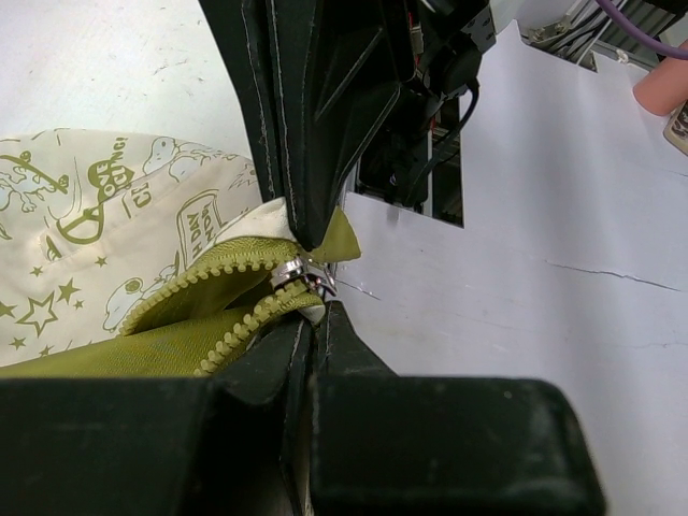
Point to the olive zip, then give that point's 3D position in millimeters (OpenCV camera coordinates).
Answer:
[225, 263], at (-32, 1, 122)

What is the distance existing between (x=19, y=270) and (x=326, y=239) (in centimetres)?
22.6

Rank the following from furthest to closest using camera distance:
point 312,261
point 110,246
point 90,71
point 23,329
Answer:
point 90,71 > point 110,246 > point 23,329 > point 312,261

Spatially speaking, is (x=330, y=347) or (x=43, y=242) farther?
(x=43, y=242)

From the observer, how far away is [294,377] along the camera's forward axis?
3.39 inches

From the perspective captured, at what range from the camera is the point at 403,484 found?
30mm

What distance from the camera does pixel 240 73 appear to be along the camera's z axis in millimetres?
122

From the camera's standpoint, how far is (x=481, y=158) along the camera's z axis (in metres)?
0.47

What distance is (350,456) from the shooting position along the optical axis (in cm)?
3.2

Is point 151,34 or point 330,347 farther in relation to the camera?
point 151,34

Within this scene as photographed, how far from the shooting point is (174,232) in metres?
0.29

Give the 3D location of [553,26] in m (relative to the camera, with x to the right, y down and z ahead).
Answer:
(0.316, -0.343, 0.607)

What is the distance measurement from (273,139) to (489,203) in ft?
1.19

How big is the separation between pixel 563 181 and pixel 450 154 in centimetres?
14.9

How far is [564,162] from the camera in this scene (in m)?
0.51

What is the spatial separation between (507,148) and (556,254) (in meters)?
0.14

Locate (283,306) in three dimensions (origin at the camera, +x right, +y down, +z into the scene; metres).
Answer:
(-0.014, 0.012, 0.115)

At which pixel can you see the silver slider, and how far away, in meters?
[304,276], 0.119 meters

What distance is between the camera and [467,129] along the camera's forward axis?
48.1 centimetres
